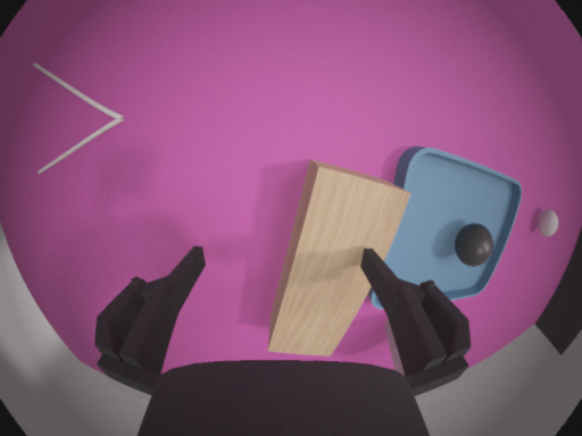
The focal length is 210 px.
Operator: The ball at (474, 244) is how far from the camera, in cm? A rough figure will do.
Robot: 14
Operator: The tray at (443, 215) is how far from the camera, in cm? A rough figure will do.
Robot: 16
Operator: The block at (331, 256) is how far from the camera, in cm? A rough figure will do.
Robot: 13
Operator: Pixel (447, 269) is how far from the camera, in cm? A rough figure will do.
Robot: 19
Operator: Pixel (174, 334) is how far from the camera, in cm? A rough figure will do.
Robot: 22
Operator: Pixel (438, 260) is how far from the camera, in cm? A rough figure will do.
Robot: 18
